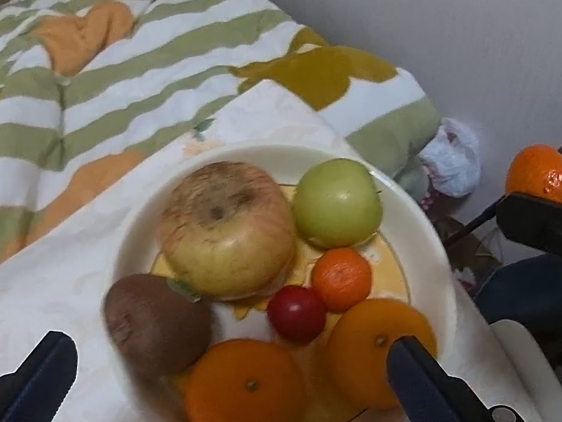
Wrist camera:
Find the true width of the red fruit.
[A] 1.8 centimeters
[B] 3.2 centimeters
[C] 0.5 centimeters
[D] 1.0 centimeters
B

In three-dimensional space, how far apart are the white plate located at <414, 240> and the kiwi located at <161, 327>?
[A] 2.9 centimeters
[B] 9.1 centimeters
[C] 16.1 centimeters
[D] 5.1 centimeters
C

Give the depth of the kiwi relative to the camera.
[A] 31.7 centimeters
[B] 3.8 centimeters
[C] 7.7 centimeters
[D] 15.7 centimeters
D

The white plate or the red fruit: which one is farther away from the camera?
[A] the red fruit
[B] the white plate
B

